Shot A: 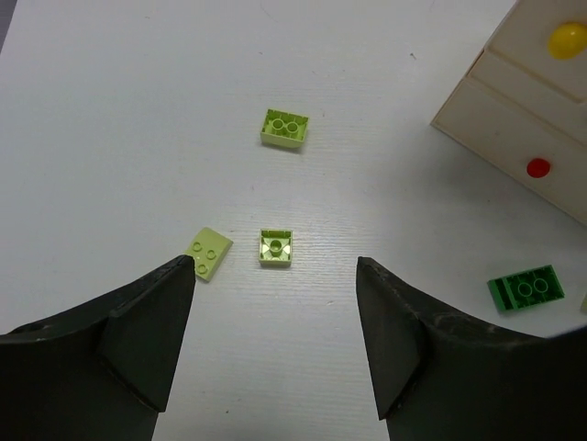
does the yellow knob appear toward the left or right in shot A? right
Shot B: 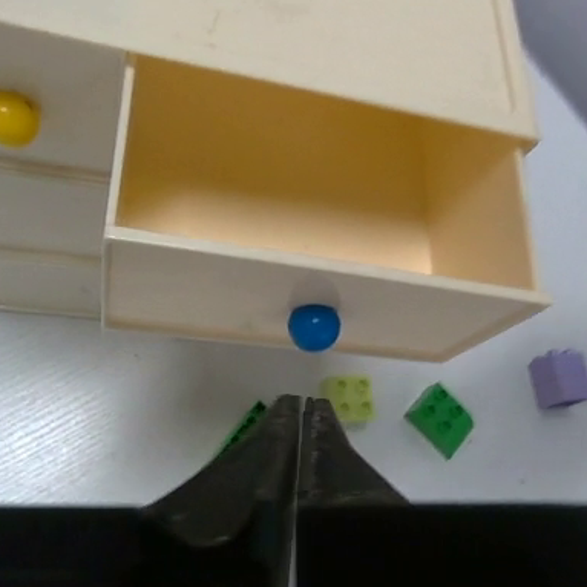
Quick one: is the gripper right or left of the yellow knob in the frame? right
